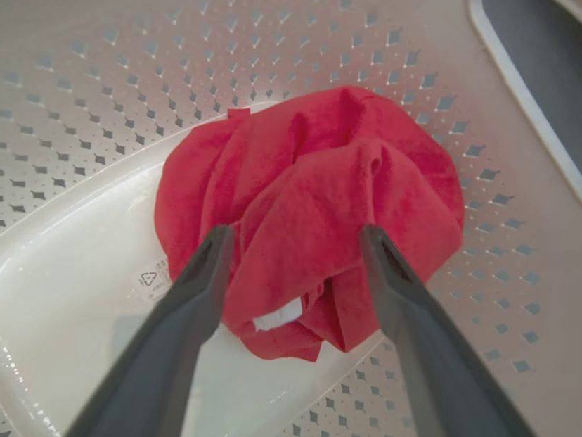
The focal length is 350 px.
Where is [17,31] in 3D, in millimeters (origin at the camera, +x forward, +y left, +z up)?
(106, 85, 58)

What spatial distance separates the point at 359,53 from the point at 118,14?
102 mm

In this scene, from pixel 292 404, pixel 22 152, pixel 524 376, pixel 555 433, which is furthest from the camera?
pixel 292 404

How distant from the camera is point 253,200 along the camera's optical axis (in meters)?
0.133

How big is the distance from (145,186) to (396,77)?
15.6cm

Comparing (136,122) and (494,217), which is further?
(136,122)

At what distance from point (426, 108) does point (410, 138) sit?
0.023 meters

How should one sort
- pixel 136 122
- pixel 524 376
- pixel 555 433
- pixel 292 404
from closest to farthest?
1. pixel 555 433
2. pixel 524 376
3. pixel 136 122
4. pixel 292 404

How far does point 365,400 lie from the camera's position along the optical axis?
0.615ft

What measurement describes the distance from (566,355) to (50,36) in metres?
0.217

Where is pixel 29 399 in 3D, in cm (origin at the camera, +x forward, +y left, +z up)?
(18.9, 14.3, -9.9)

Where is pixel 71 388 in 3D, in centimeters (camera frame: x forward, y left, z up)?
(19.8, 12.4, -9.6)

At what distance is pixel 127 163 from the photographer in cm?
20.6

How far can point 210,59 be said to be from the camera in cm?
16.5

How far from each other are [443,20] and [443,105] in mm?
36

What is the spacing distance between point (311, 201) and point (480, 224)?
0.320ft

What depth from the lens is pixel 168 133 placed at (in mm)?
203

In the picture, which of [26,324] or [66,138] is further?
[26,324]

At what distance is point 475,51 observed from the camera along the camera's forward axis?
0.120 metres

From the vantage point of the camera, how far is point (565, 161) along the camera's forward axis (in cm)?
11.4

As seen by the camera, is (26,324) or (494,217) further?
(26,324)

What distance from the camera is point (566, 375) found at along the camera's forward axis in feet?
0.392

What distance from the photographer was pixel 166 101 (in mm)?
179
